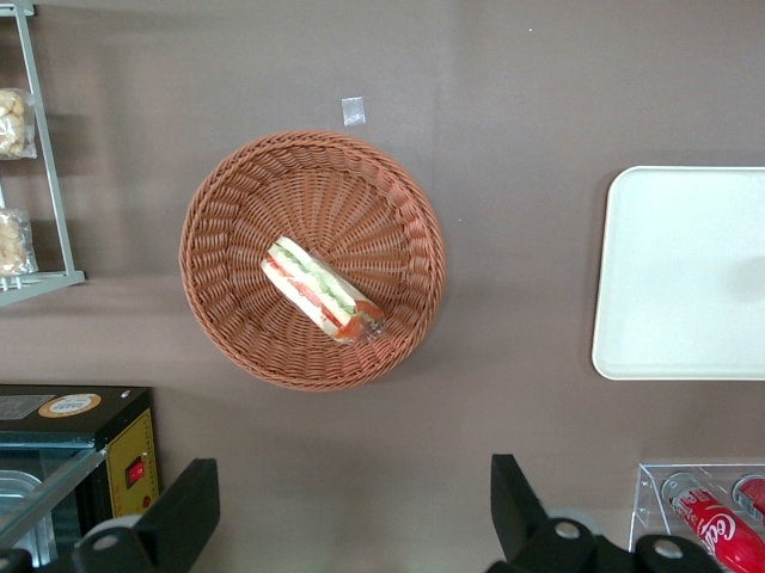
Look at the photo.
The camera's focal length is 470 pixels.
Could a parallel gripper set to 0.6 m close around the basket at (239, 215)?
yes
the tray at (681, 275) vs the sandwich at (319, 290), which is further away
the tray
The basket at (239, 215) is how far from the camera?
~54.5 cm
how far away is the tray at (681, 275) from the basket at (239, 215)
~53.9 cm
